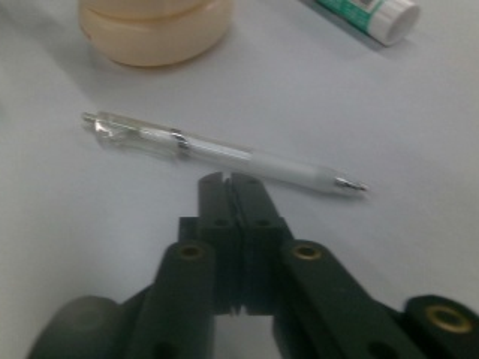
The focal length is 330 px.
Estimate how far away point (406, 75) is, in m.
0.19
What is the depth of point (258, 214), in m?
0.08
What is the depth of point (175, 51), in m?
0.20
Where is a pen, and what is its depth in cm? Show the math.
Position in the image: (124, 130)
Opposite edges: (90, 123), (365, 188)
Apparent size = sqrt((365 - 90)^2 + (188 - 123)^2) = 283 px
Actual size ≈ 14.3 cm
Depth = focal length * actual size / apparent size = 330 * 14.3 / 283 = 16.7 cm
